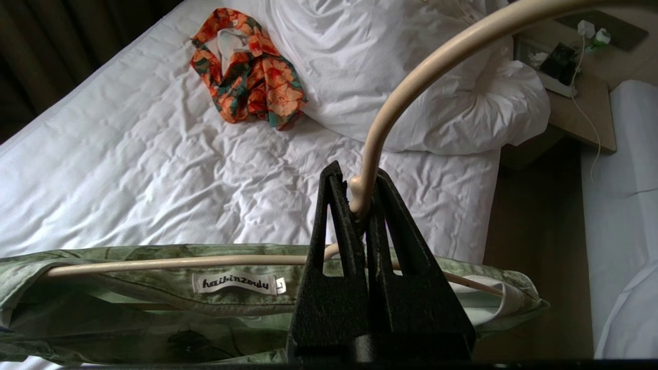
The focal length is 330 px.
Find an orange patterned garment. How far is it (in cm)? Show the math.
Pixel: (254, 86)
Opposite edges: (212, 98), (276, 49)
Size in pixels = sqrt((276 - 212)^2 + (98 - 49)^2) = 81 px
Physical size: about 22.5 cm
Distance = focal length * physical size / size in pixels = 330 * 22.5 / 81 = 91.7 cm
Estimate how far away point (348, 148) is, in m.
0.946
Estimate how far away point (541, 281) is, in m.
1.544
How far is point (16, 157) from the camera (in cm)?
74.5
